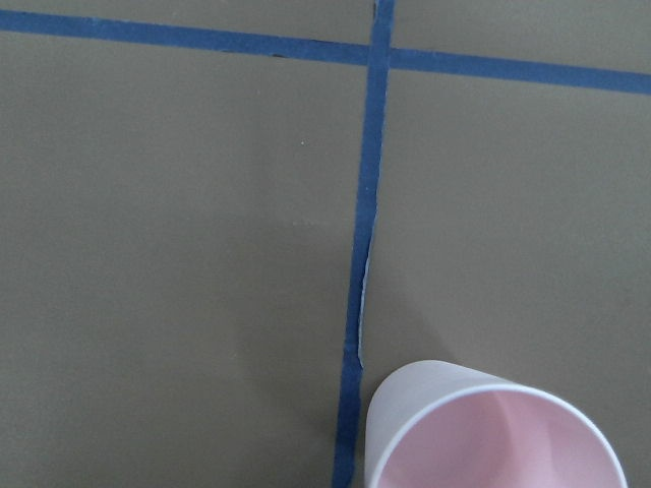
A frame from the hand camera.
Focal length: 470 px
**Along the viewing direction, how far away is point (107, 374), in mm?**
221mm

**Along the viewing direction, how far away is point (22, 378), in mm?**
220mm

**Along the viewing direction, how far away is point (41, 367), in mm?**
220mm

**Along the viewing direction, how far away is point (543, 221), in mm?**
227mm

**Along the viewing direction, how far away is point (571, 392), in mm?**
226mm

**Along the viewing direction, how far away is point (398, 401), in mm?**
184mm

